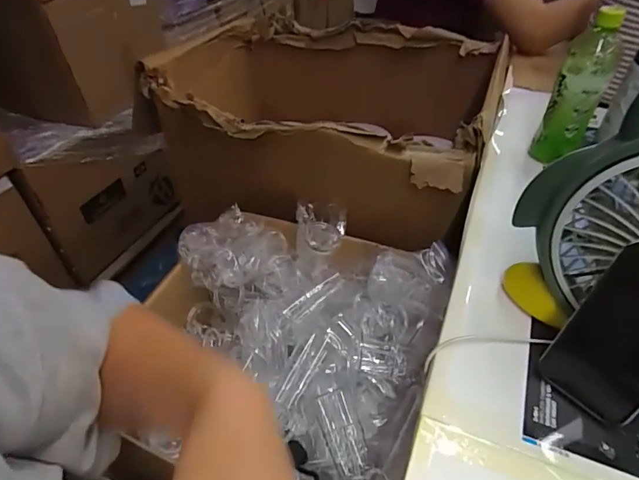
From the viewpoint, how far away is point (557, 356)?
1.295 ft

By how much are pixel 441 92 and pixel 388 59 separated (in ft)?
0.47

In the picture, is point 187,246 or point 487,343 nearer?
point 487,343

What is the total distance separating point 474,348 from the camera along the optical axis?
1.372ft

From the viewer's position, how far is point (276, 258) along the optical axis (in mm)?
741

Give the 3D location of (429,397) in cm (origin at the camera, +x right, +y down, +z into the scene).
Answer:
(9.9, 14.2, 38.6)

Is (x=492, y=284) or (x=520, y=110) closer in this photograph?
(x=492, y=284)

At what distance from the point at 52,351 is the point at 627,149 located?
418mm

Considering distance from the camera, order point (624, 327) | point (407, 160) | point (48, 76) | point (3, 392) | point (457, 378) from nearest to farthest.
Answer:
point (3, 392) → point (624, 327) → point (457, 378) → point (407, 160) → point (48, 76)

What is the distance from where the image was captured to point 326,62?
1.08m

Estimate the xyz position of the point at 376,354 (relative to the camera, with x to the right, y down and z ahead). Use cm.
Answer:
(7.7, 15.4, 58.1)

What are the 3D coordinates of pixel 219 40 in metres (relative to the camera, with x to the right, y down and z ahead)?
(-0.220, -0.438, 0.952)

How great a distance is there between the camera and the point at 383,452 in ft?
1.81

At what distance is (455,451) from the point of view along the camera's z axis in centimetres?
35.2

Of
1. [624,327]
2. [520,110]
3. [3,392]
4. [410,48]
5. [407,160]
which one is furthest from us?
[410,48]

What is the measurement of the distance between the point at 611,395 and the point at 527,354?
7.3 centimetres

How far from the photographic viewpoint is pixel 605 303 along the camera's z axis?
35.3 cm

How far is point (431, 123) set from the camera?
1.08 metres

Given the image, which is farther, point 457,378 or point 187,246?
point 187,246

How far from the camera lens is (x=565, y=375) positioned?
0.39m

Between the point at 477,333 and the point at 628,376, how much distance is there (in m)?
0.12

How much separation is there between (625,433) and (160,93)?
2.618ft

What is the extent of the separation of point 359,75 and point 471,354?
825mm
